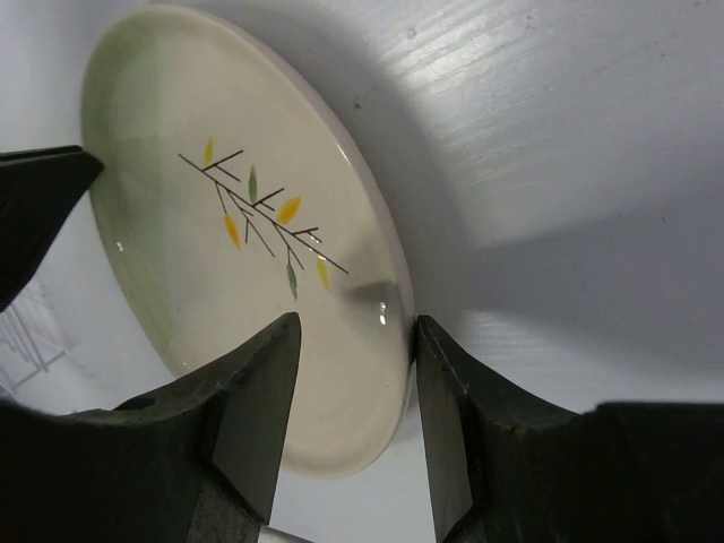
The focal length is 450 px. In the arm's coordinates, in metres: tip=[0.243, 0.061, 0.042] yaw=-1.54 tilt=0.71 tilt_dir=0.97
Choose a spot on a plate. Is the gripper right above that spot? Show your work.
Plate: at (242, 214)
Spot straight below the gripper: (382, 302)
Offset right in the picture: about -0.069 m
Offset up in the picture: about 0.020 m
Picture right, in the arm's axes = (cos(yaw), sin(yaw)) = (cos(-1.54), sin(-1.54)) = (0.031, -1.000)
Picture up, in the arm's axes = (-sin(yaw), cos(yaw)) = (1.000, 0.031)
Move = offset right * picture right + offset up * picture up = -0.069 * (0.031, -1.000) + 0.020 * (1.000, 0.031) = (0.018, 0.070) m
Goal = tip + move = (0.243, 0.061) + (0.018, 0.070) = (0.261, 0.131) m
Length of the move = sqrt(0.018^2 + 0.070^2) = 0.072 m
Lined up (within 0.02 m)? 0.072 >= 0.02, so no
